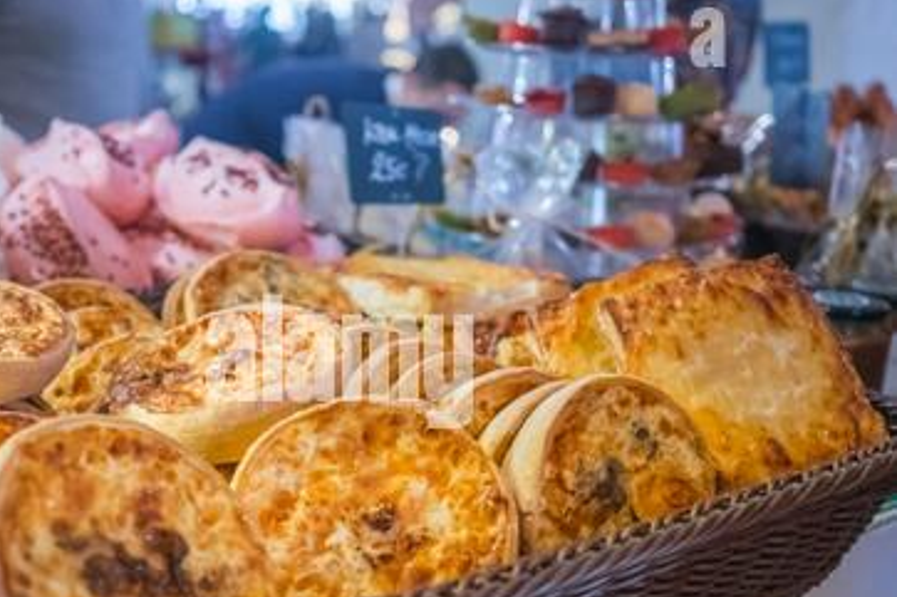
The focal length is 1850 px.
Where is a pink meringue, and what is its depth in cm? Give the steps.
Pixel: (63, 239)
Opposite edges: (3, 209), (152, 278)
Apparent size = √((152 - 3)² + (278 - 209)²) = 164 px
True size ≈ 9.5 cm
Distance from the camera = focal length × true size / apparent size = 1850 × 9.5 / 164 = 107.2 cm
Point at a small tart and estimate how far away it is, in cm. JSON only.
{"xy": [105, 551], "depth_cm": 70.1}
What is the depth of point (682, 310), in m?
0.853
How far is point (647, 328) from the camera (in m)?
0.847
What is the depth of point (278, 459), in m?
0.761
